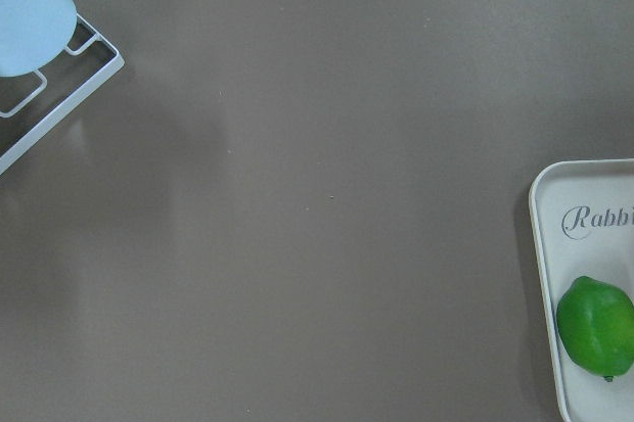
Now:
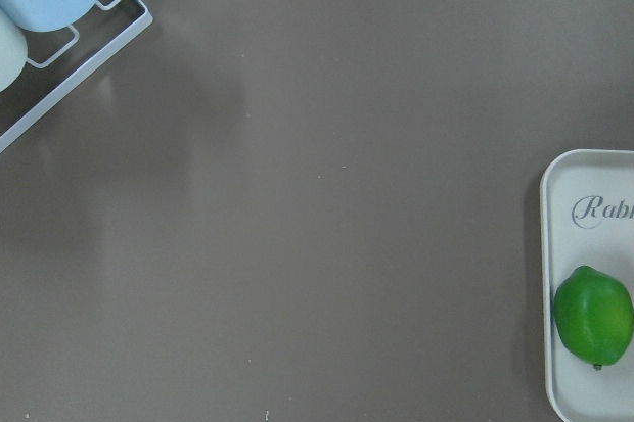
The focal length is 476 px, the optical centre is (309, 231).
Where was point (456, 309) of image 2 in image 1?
[459, 332]
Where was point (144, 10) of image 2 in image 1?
[115, 53]
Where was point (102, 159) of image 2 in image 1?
[78, 208]
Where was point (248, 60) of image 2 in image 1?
[225, 97]
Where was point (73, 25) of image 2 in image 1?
[40, 70]
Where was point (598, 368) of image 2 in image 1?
[609, 380]
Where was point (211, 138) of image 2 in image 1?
[192, 177]
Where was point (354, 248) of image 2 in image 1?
[349, 279]
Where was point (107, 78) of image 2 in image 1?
[78, 123]
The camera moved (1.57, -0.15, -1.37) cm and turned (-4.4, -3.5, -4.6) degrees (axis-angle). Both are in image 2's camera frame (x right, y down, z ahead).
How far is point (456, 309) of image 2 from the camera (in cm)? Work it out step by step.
Match in image 1: (459, 332)
Lens distortion: small
With the camera's turn undone = (459, 332) rotated by (4.4, 3.5, 4.6) degrees = (482, 309)
Parallax in x = 482 − 456 = 26 px
Pixels from centre = 482 − 309 = 173 px
Depth = (focal length × move right − pixels from centre × move ahead) ÷ parallax = (476 × 1.57 − 173 × (-1.37)) ÷ 26 = (747.32 − (-237.01)) ÷ 26 = 984.33 ÷ 26 = 37.9 cm
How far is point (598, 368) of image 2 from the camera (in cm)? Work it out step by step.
Match in image 1: (609, 380)
Lens distortion: small
With the camera's turn undone = (609, 380) rotated by (4.4, 3.5, 4.6) degrees = (632, 371)
Parallax in x = 632 − 598 = 34 px
Pixels from centre = 632 − 309 = 323 px
Depth = (focal length × move right − pixels from centre × move ahead) ÷ parallax = (476 × 1.57 − 323 × (-1.37)) ÷ 34 = (747.32 − (-442.51)) ÷ 34 = 1189.83 ÷ 34 = 35.0 cm
